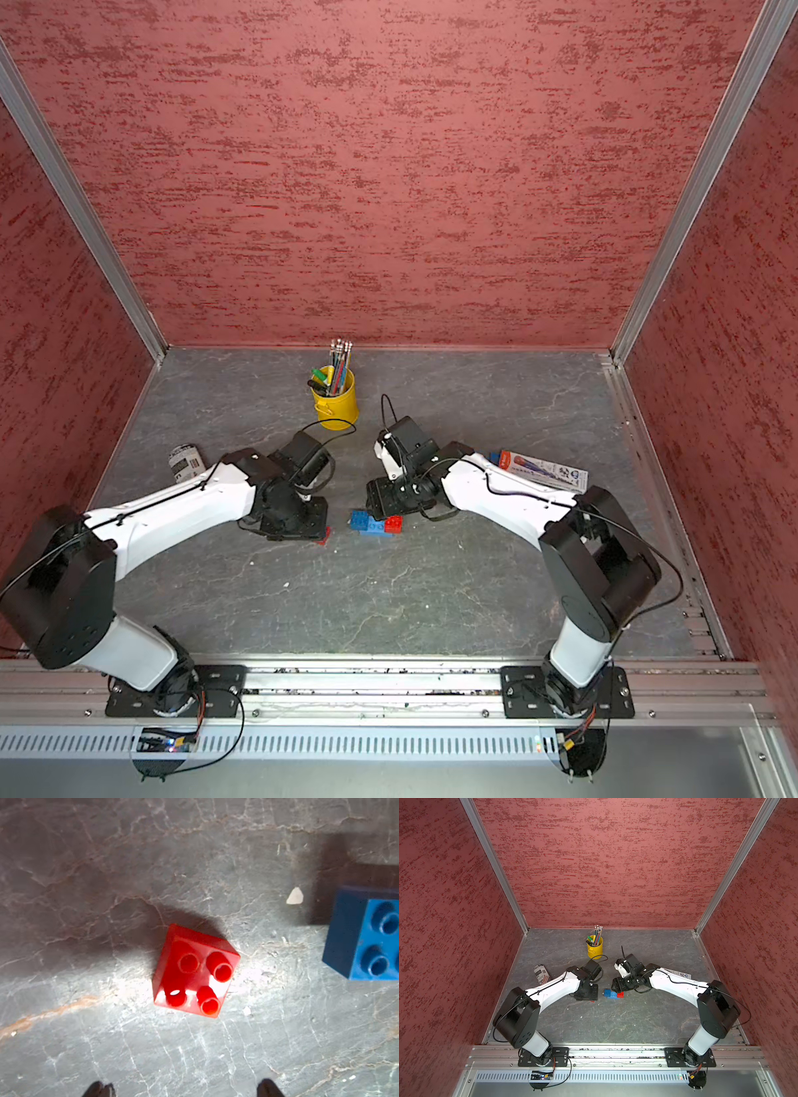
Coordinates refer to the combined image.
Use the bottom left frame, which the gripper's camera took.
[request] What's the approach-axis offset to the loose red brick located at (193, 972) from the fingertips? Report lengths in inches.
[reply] 1.5 inches
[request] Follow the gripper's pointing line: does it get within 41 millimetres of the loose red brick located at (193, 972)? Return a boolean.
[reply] True
